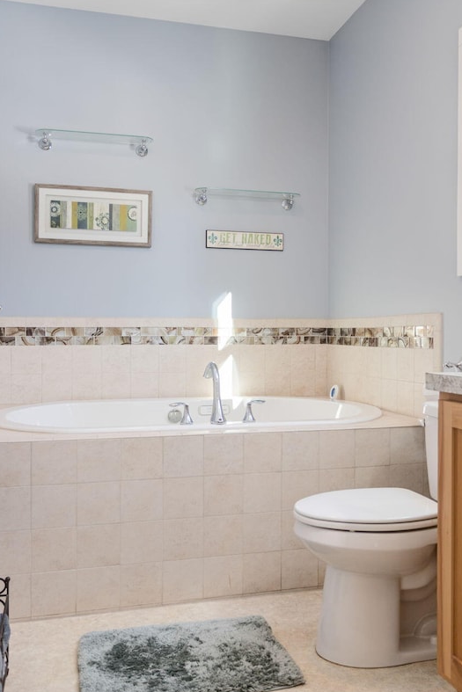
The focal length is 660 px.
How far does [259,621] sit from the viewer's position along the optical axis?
2269 mm

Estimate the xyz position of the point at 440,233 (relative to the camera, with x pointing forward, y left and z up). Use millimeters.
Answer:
(2667, -852, 458)

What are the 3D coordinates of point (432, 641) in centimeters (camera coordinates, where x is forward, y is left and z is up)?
(208, -63, -93)

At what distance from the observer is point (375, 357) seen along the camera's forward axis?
3.22 m

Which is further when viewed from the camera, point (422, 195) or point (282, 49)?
point (282, 49)

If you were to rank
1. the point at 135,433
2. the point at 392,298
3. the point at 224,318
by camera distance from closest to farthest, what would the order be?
the point at 135,433 → the point at 392,298 → the point at 224,318

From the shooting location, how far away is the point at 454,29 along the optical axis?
254 cm

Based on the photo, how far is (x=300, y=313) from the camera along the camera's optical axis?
149 inches

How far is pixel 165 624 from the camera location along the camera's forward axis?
2.26m

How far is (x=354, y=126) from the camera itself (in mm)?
3467

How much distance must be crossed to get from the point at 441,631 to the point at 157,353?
7.05 ft

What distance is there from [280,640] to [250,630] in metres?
0.11

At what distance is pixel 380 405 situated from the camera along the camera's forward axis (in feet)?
10.4

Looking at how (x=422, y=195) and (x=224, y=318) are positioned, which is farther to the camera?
(x=224, y=318)

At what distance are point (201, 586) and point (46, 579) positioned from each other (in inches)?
22.2

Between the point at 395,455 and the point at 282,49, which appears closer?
the point at 395,455

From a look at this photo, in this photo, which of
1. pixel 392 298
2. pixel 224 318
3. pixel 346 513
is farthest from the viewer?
pixel 224 318

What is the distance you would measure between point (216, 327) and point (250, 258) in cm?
44

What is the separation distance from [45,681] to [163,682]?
35cm

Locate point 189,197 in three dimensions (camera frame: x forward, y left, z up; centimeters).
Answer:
(357, 23, 81)

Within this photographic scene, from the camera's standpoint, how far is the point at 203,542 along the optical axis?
8.11 ft

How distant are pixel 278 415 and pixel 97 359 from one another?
100 centimetres

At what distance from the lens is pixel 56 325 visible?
337 cm
